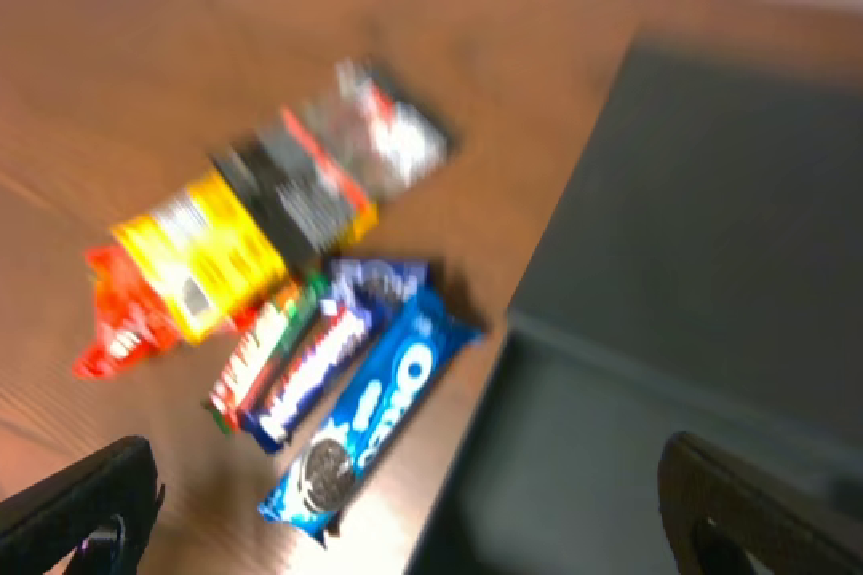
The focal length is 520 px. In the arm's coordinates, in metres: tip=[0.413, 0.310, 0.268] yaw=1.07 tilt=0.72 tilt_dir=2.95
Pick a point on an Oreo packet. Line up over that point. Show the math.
Oreo packet: pixel (424, 337)
Spot straight below the gripper: (504, 434)
Offset right in the picture ≈ -0.046 m
Offset up in the picture ≈ 0.061 m
Picture right, in the arm's axes = (cos(yaw), sin(yaw)) = (cos(1.07), sin(1.07)) = (0.480, 0.877)
Picture up, in the arm's axes = (-sin(yaw), cos(yaw)) = (-0.877, 0.480)
Move = offset right × picture right + offset up × picture up = -0.046 × (0.480, 0.877) + 0.061 × (-0.877, 0.480) = (-0.076, -0.011) m
New position = tip + move = (0.413, 0.310) + (-0.076, -0.011) = (0.337, 0.299) m
Length of the move = √((-0.076)² + (-0.011)²) = 0.077 m
Lined up already (within 0.02 m)? 0.077 ≥ 0.02, so no
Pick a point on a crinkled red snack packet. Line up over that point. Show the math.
Crinkled red snack packet: pixel (136, 328)
Spot straight below the gripper: (504, 434)
Offset right in the picture ≈ -0.267 m
Offset up in the picture ≈ 0.073 m
Picture right, in the arm's axes = (cos(yaw), sin(yaw)) = (cos(1.07), sin(1.07)) = (0.480, 0.877)
Picture up, in the arm's axes = (-sin(yaw), cos(yaw)) = (-0.877, 0.480)
Move = offset right × picture right + offset up × picture up = -0.267 × (0.480, 0.877) + 0.073 × (-0.877, 0.480) = (-0.192, -0.199) m
New position = tip + move = (0.413, 0.310) + (-0.192, -0.199) = (0.221, 0.111) m
Length of the move = √((-0.192)² + (-0.199)²) = 0.277 m
Lined up already (within 0.02 m)? 0.277 ≥ 0.02, so no
